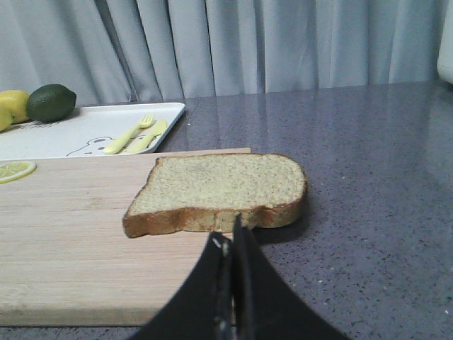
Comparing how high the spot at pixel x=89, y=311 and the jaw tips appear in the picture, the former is lower.
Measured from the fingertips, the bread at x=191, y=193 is 17.3 centimetres away.
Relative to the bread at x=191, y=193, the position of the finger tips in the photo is lower.
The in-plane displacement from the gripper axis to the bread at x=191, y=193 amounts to 3.1 centimetres to the left and 5.4 centimetres down.
